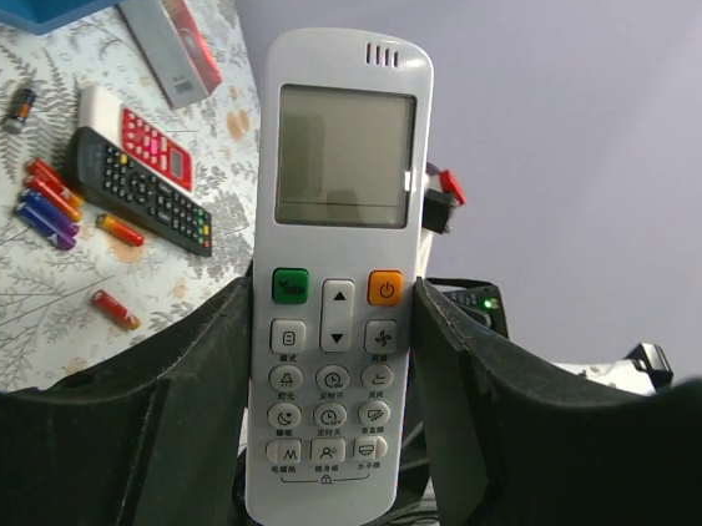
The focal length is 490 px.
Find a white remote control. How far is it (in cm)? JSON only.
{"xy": [348, 92], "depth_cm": 12.7}
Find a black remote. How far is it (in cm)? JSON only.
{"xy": [112, 180], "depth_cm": 35.8}
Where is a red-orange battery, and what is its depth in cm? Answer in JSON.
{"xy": [104, 302], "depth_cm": 34.7}
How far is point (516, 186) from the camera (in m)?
0.712
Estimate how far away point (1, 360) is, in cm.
27.3
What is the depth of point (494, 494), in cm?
6.9
